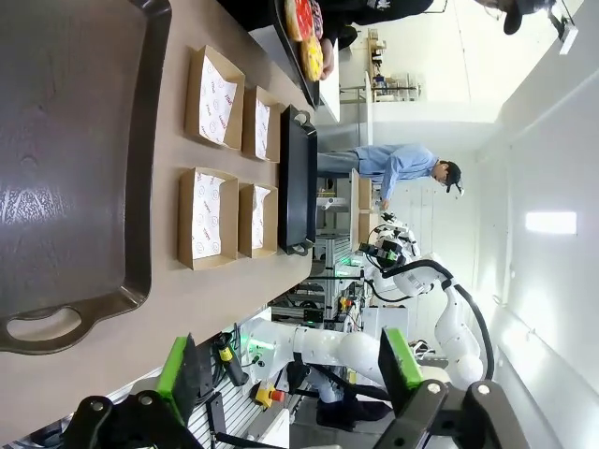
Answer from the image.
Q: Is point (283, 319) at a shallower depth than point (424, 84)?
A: yep
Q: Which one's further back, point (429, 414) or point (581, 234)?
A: point (581, 234)
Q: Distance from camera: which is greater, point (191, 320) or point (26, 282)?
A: point (191, 320)
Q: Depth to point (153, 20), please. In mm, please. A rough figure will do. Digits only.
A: 348
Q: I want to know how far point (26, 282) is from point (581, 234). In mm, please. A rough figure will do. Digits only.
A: 2873
